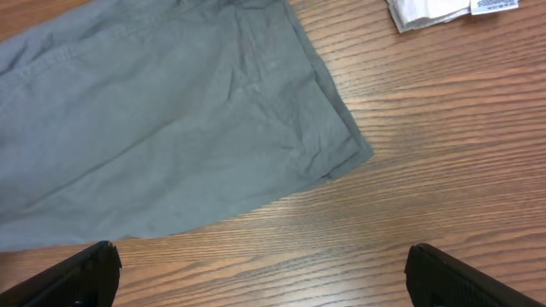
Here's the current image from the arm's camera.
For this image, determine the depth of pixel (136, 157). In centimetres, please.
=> 38.0 centimetres.
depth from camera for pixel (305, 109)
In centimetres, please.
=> 34.9 centimetres.
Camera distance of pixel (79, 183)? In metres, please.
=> 0.393 metres.
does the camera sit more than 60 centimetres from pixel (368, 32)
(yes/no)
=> No.
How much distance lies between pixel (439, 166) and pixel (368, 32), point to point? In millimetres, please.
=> 163 millimetres.
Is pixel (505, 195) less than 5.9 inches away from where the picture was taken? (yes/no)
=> No.
